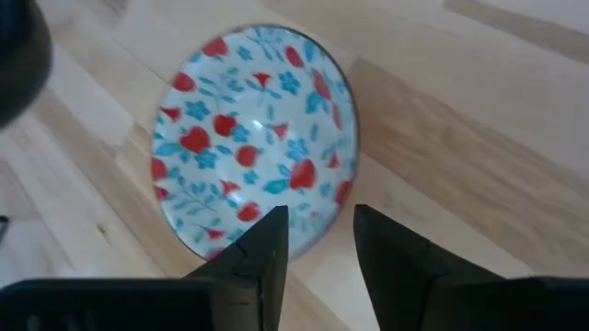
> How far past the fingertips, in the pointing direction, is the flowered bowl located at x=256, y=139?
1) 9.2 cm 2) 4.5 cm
1) 9.2 cm
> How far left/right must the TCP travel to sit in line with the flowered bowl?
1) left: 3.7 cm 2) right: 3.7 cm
1) left: 3.7 cm
